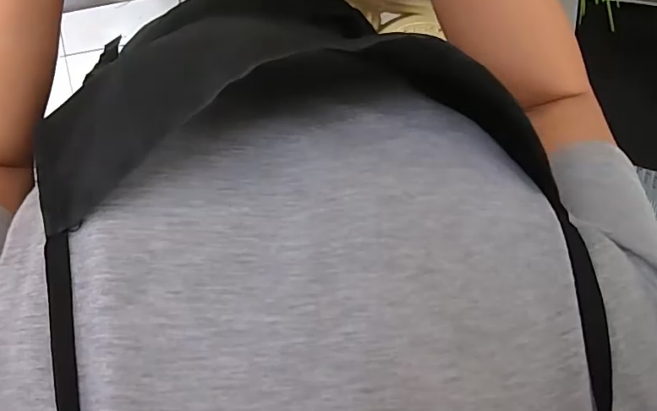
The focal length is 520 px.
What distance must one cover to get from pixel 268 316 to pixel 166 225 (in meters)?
0.048

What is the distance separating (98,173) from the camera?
18.1 centimetres

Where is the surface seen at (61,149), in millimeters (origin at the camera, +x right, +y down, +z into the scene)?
(-111, -22, 197)

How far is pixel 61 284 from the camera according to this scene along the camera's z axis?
156mm

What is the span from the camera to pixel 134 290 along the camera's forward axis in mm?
158

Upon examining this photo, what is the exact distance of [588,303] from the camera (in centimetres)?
17.0

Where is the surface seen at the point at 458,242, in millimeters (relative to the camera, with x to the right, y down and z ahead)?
(47, 14, 184)

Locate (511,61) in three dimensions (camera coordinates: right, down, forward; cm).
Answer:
(10.7, -7.8, 27.8)

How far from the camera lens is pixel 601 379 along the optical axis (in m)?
0.151

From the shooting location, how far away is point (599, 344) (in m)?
0.159

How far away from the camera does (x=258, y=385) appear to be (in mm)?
150

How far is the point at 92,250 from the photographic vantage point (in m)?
0.164

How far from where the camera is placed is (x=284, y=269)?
0.577ft
